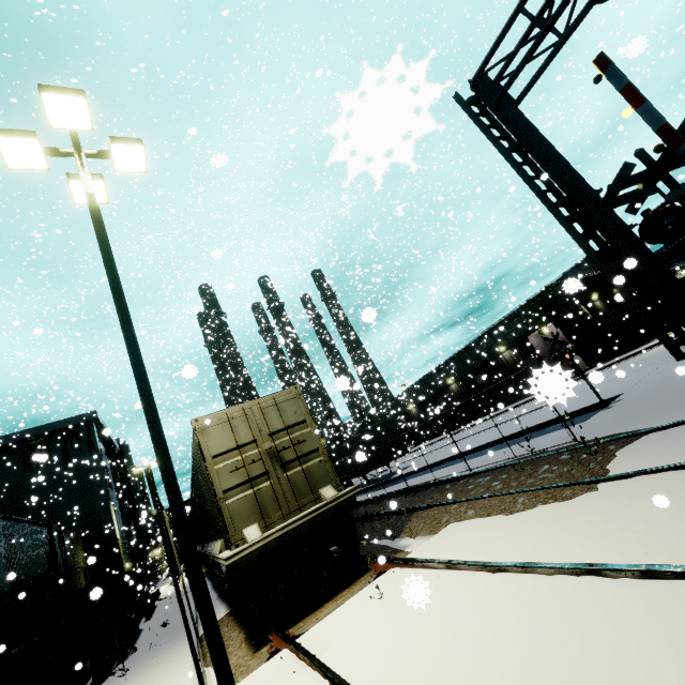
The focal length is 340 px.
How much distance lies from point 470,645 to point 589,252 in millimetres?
7604

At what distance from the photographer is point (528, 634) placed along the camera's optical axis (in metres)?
2.89

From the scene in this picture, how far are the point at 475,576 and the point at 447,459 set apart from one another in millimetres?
15229

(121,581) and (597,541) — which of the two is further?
(121,581)

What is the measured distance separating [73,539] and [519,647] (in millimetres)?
31775

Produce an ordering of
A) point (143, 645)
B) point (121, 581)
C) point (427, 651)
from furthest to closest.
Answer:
1. point (121, 581)
2. point (143, 645)
3. point (427, 651)

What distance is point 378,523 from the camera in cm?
1036

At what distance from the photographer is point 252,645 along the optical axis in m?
6.00

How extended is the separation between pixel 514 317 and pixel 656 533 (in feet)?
113

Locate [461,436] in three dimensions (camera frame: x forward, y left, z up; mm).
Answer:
(32375, -11281, -8853)

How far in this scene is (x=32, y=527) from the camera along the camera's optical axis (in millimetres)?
18016

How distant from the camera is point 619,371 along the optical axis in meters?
5.60

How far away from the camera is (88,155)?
716 cm

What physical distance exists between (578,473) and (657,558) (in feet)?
10.9

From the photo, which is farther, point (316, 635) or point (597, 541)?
point (316, 635)

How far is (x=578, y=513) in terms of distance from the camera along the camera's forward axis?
4602 millimetres

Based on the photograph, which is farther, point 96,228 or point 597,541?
point 96,228

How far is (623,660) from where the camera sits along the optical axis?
2246mm

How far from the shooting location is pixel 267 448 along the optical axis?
740 centimetres

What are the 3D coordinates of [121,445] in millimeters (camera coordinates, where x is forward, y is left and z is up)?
(40031, 25833, -12072)

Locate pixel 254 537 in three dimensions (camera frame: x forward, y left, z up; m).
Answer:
(6.30, 1.62, -3.59)

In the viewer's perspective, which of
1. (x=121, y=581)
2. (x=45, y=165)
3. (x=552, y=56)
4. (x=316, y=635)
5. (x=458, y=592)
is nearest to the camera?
(x=458, y=592)

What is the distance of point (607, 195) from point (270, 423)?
916 centimetres
